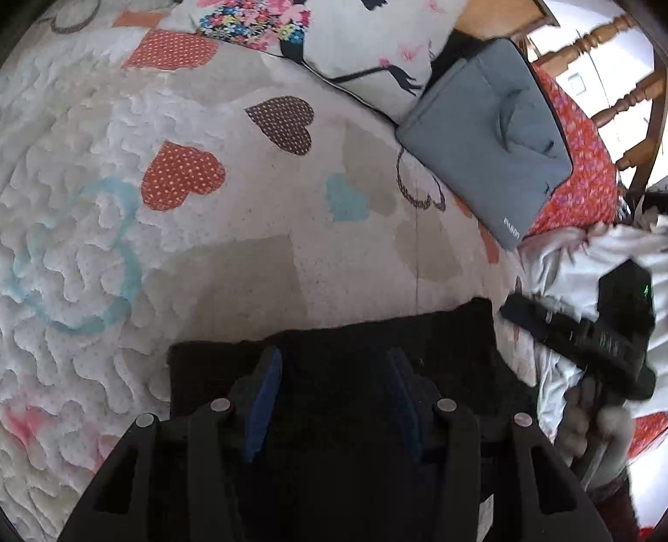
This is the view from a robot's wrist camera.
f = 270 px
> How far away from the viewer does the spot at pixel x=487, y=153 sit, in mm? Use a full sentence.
The spot at pixel x=487, y=153 lies at roughly 359 mm from the camera.
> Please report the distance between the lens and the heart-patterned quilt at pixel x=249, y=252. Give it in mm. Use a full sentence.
The z-distance from the camera to the heart-patterned quilt at pixel x=249, y=252 is 165 mm.
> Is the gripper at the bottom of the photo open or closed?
The gripper is open, with its two fingers apart.
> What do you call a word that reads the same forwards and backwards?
A palindrome
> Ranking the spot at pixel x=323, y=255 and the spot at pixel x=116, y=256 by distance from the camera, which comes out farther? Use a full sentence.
When the spot at pixel x=323, y=255 and the spot at pixel x=116, y=256 are compared by camera distance, the farther is the spot at pixel x=323, y=255.
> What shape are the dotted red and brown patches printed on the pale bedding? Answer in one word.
Hearts
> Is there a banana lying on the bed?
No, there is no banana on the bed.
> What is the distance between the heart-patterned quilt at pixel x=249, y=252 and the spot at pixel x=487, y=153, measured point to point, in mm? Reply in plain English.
Straight-line distance, the heart-patterned quilt at pixel x=249, y=252 to the spot at pixel x=487, y=153: 410 mm.
